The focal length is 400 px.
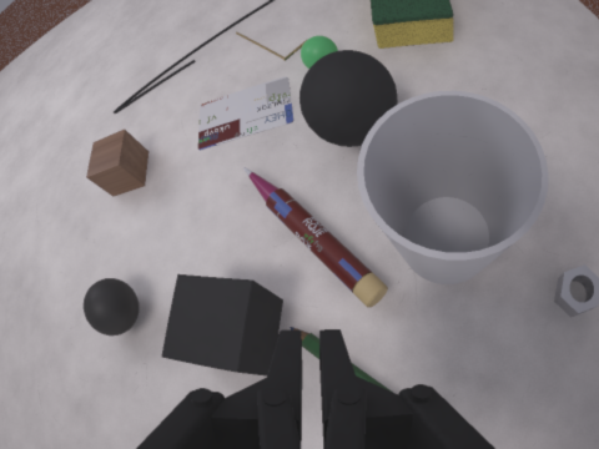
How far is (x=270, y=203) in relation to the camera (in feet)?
0.888

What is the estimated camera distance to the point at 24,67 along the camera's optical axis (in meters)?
0.559

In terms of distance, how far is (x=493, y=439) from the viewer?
18.6cm

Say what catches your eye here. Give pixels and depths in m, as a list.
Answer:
- cube [222,324]: 0.208 m
- marker [321,242]: 0.246 m
- card [245,112]: 0.331 m
- nut [588,284]: 0.194 m
- ball [346,96]: 0.232 m

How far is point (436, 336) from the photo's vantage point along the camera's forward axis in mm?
220

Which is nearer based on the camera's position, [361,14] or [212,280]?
[212,280]

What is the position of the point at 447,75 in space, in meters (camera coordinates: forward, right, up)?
(0.288, 0.116, 0.117)

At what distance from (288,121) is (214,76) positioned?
0.109m

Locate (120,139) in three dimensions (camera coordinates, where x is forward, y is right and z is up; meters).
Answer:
(0.315, -0.152, 0.072)

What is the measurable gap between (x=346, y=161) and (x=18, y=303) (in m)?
0.347

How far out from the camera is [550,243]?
21.7cm

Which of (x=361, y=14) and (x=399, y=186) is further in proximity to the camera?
(x=361, y=14)

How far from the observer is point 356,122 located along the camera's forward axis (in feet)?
0.787

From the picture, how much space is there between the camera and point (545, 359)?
0.193 m

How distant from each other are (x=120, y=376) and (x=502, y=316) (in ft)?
0.880

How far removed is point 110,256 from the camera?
31.8 centimetres

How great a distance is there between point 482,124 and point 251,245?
171mm

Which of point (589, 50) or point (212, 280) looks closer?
point (212, 280)
